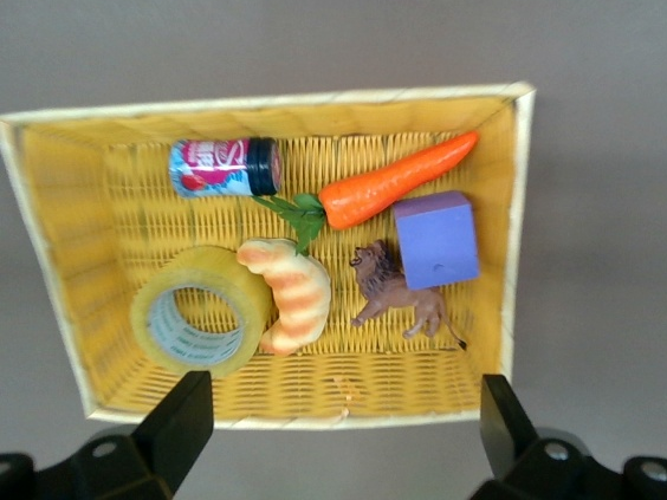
From the camera's point of view, is the tape at column 199, row 326 or the tray at column 297, row 102 farther away? tape
Does the tape at column 199, row 326 stretch wider than 20 cm? Return a boolean. false
